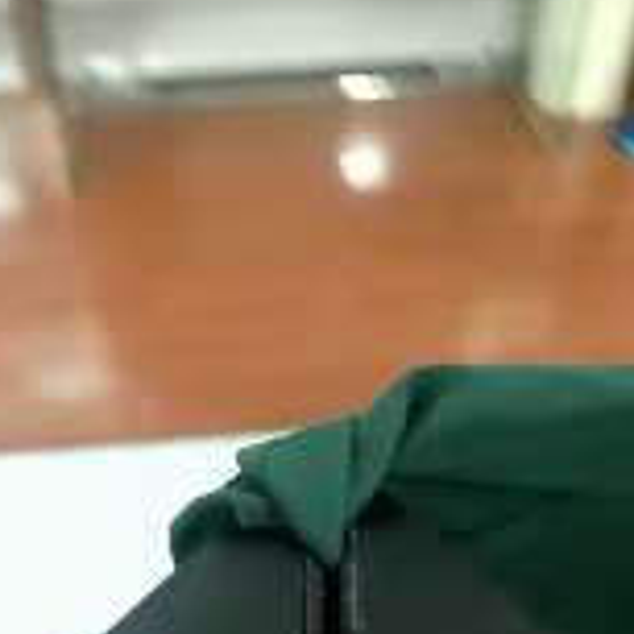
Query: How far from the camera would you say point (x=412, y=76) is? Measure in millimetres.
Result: 1442 millimetres
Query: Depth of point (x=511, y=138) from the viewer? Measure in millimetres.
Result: 1314 millimetres
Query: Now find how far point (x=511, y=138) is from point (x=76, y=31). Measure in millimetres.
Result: 609 millimetres
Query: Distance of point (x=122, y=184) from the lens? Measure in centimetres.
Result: 123.2 centimetres
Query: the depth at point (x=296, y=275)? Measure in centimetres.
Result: 109.2 centimetres
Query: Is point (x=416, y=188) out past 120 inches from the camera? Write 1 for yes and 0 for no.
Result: 0
